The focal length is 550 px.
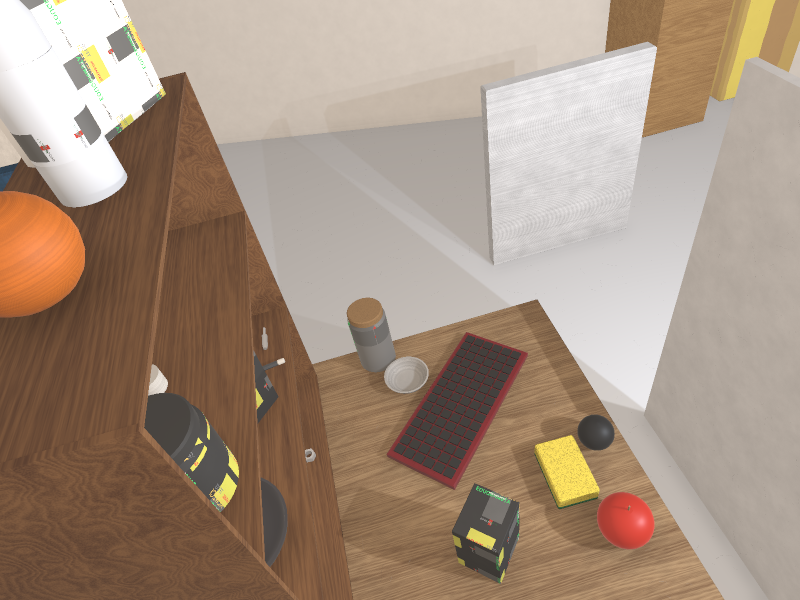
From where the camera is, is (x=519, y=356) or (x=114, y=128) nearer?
(x=114, y=128)

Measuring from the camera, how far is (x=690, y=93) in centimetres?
254.1

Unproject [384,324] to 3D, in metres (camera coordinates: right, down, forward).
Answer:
(-0.028, 0.045, 1.000)

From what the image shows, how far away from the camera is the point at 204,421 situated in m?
0.445

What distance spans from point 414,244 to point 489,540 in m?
1.734

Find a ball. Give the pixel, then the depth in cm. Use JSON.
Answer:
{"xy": [596, 432], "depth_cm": 85.6}

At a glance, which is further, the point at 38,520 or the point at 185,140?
the point at 185,140

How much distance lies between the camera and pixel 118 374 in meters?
0.323

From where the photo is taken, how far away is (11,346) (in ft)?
1.166

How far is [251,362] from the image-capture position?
1.927ft

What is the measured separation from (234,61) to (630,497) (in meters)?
2.928

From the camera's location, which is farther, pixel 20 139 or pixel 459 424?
pixel 459 424

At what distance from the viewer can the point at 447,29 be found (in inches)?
107.46

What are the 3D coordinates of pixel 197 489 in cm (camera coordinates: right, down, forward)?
(-12.8, 12.0, 34.6)

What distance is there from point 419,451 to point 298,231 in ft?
5.891

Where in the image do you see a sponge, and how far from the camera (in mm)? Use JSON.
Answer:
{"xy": [566, 472], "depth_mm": 842}

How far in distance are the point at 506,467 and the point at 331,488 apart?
29.1 cm

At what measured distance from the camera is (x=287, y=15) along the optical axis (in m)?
2.743

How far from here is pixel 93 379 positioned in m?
0.323
